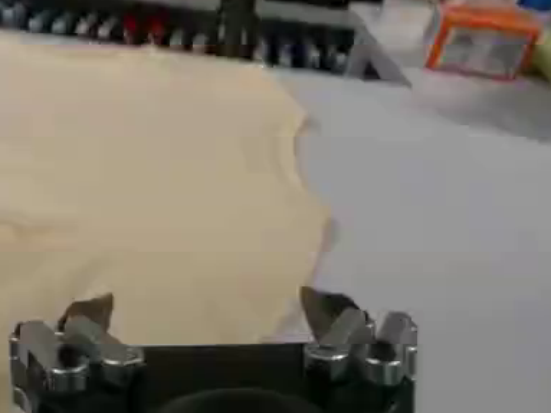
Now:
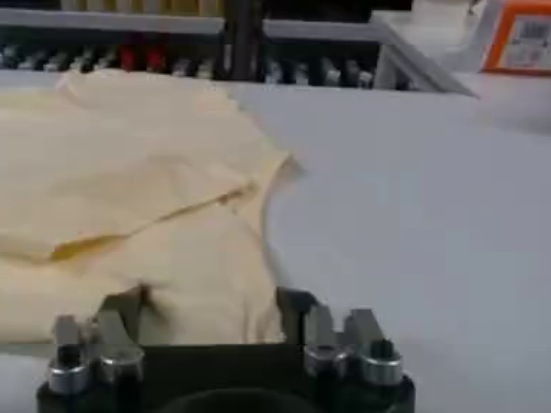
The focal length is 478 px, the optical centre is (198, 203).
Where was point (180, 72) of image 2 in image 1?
[178, 42]
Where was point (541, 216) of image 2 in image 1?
[428, 169]
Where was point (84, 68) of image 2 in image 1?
[90, 29]
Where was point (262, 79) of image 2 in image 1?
[250, 56]
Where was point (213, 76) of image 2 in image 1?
[208, 49]
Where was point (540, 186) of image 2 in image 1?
[434, 151]
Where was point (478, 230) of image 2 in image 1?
[385, 174]
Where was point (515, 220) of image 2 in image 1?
[410, 170]
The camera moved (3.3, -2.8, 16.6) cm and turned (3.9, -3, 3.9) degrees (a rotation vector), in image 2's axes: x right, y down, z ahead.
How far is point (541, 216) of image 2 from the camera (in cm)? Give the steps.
Same point in image 1: (428, 169)
Lens distortion: small
Without the rotation = (428, 169) rotated by (-3.9, 3, -3.9) degrees = (457, 184)
Parallax in x = 457 − 541 = -84 px
Pixels from centre = 457 − 198 = 259 px
Depth = (focal length × move right − pixels from centre × move ahead) ÷ parallax = (478 × 3.3 − 259 × 16.6) ÷ (-84) = (1577.4 − 4299.4) ÷ (-84) = -2722 ÷ (-84) = 32.4 cm
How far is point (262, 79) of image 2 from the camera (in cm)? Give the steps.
Same point in image 1: (250, 56)
Lens distortion: small
Without the rotation = (250, 56) rotated by (-3.9, 3, -3.9) degrees = (265, 86)
Parallax in y = 86 − 79 = 7 px, too small to triangulate
Depth by eye ≈ 127.8 cm
